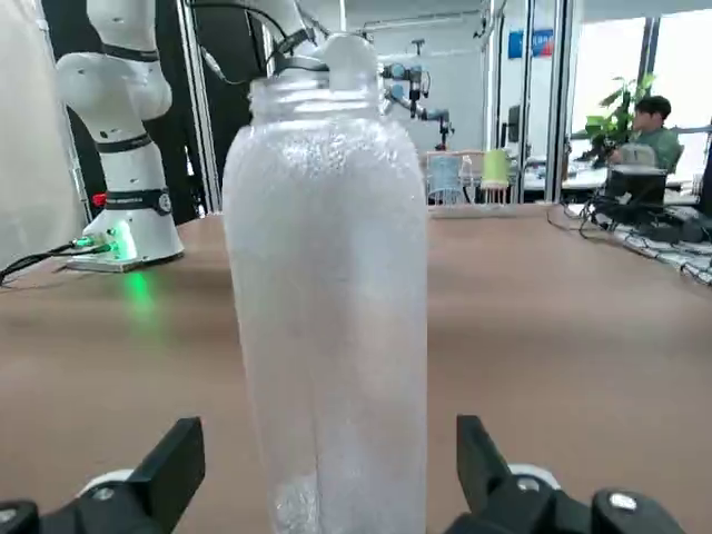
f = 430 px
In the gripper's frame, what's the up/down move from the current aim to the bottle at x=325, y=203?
Up: 8 cm

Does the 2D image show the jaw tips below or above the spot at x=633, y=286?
Below

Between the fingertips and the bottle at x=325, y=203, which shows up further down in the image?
The fingertips

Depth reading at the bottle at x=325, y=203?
15 cm

